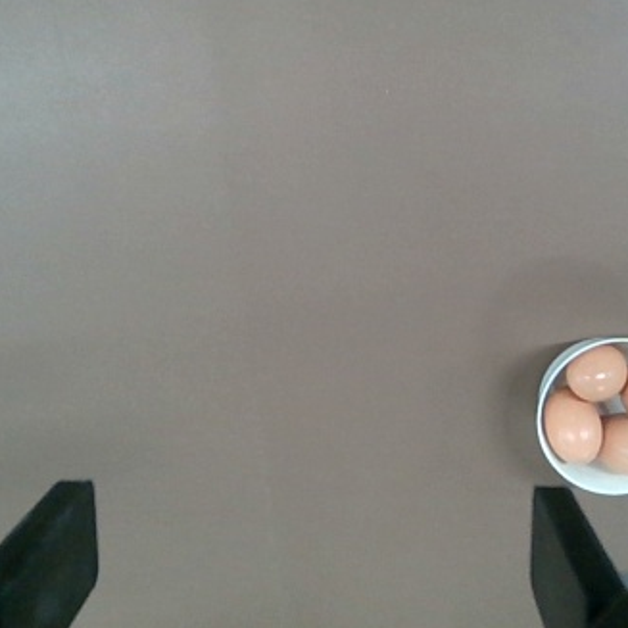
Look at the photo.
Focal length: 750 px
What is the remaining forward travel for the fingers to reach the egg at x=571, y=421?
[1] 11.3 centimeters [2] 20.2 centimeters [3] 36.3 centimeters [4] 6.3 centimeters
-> 3
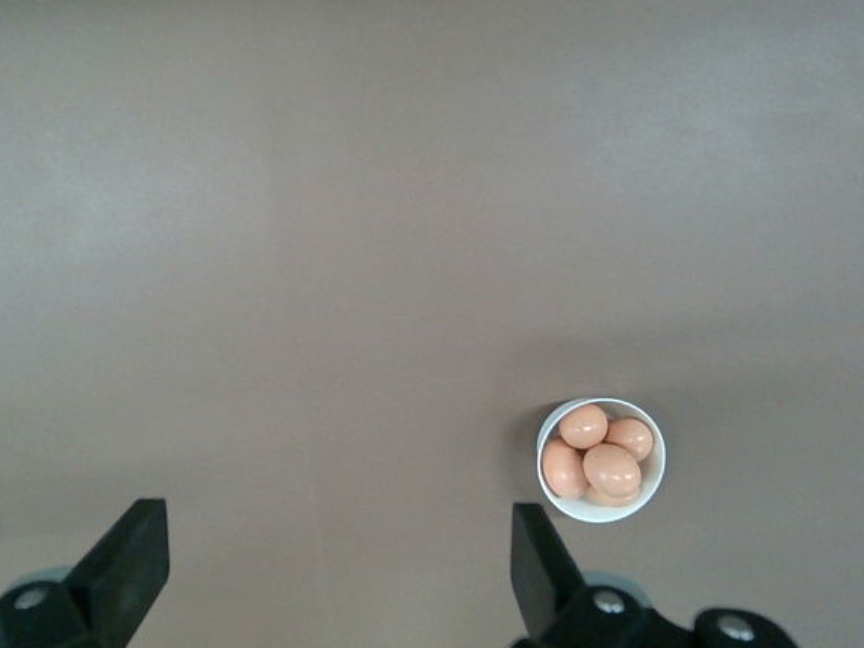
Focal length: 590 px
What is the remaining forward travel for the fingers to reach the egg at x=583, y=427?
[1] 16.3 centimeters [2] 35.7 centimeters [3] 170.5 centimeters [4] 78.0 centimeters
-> 2
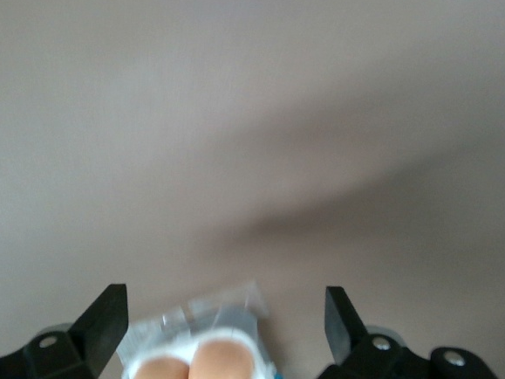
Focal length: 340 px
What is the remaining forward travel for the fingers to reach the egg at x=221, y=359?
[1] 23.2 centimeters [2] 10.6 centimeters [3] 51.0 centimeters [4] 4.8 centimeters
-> 4
